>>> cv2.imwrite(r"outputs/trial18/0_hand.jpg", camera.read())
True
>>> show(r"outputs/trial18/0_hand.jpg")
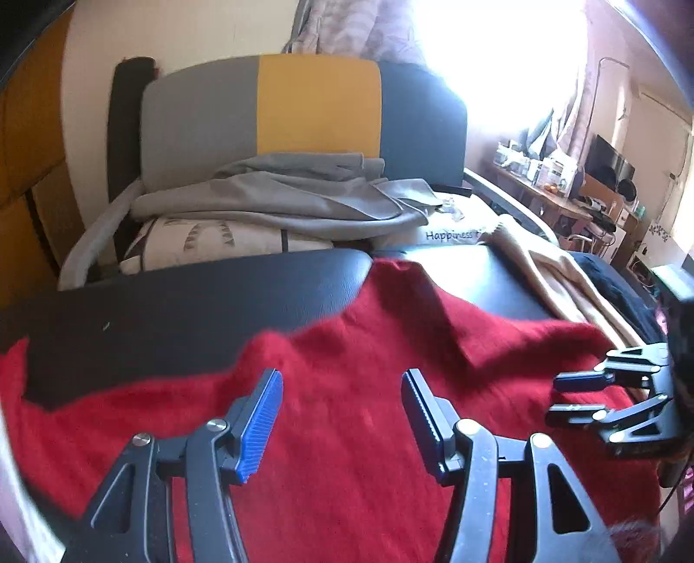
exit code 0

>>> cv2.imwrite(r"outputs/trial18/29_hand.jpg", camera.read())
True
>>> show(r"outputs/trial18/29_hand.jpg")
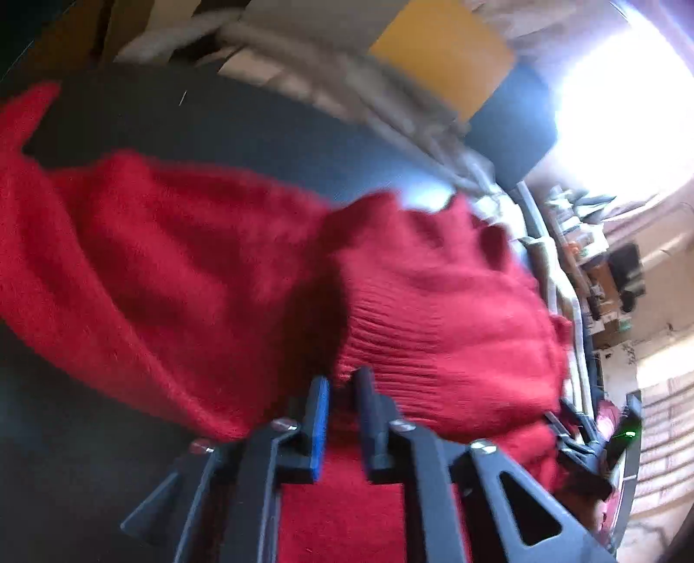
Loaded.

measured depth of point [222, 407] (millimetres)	104
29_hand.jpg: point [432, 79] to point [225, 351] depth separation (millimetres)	435
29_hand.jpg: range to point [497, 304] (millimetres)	221
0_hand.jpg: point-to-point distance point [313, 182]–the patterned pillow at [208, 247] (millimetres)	317
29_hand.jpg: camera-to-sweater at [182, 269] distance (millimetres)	113
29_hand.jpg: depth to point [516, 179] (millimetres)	810
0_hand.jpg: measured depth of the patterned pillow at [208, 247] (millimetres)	506
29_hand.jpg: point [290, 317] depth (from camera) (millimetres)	131
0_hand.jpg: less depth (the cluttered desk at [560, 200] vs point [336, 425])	point [336, 425]
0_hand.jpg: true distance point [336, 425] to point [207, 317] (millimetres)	171
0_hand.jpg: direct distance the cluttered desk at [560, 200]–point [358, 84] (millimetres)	1100
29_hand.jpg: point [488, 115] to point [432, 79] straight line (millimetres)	230
